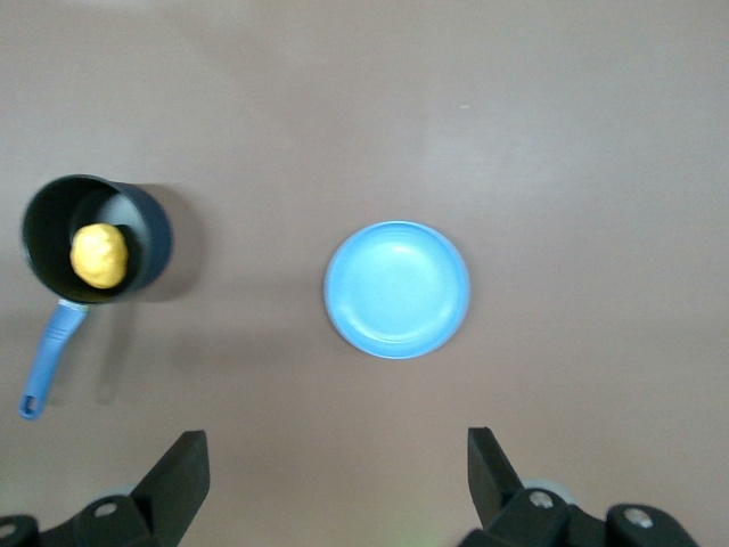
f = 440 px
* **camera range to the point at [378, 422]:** 26.6in.
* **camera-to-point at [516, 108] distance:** 23.7in.
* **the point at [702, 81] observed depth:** 23.2in.
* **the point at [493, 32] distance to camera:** 23.2in.
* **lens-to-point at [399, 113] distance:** 24.0in.
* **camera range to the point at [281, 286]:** 25.6in.
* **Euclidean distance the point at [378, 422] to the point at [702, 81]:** 25.9in.
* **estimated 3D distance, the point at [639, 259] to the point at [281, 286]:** 20.4in.
